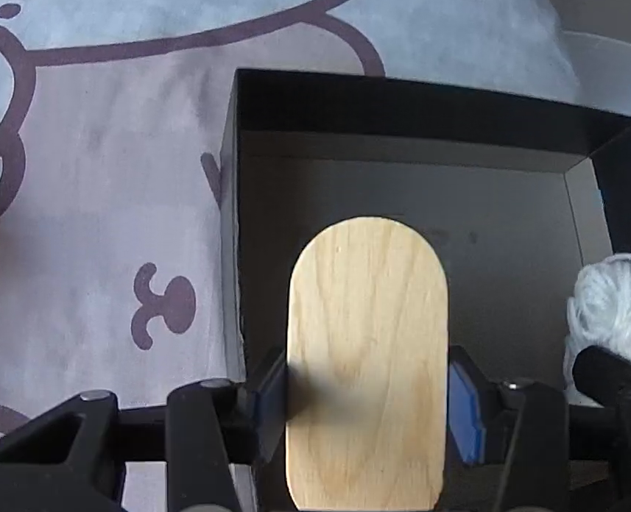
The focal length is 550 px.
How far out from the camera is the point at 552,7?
35.3cm

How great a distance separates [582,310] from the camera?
18.3 centimetres

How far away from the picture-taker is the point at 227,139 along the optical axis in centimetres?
19.8

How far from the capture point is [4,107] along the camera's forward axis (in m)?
0.234

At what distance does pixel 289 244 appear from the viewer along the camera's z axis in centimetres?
24.5

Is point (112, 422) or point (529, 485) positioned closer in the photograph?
point (529, 485)

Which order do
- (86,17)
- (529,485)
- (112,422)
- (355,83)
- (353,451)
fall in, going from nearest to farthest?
(529,485) → (112,422) → (353,451) → (355,83) → (86,17)

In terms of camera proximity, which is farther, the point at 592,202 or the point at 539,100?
the point at 592,202

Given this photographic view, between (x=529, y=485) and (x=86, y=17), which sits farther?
(x=86, y=17)

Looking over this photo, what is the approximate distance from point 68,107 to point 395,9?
0.636 ft

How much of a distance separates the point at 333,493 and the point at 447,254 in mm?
154

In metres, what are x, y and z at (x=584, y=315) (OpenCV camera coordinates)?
(0.097, 0.023, 0.182)

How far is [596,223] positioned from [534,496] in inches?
9.74

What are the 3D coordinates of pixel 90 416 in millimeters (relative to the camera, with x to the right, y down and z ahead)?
(-39, 28, 86)

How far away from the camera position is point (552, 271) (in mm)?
275

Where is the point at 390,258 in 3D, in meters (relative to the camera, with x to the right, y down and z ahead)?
(0.019, 0.001, 0.142)

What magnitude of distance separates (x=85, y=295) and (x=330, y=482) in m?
0.140

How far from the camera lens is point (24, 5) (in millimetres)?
251

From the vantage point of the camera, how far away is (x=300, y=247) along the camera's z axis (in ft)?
0.807

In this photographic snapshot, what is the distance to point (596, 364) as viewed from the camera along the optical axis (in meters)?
0.175

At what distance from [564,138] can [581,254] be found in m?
0.070

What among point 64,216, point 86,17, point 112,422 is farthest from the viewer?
point 86,17
